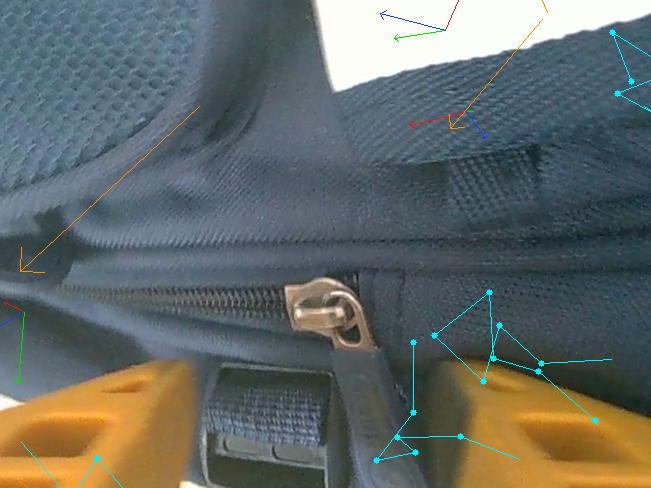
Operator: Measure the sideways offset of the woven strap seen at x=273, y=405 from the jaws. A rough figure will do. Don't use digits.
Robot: Seven millimetres left.
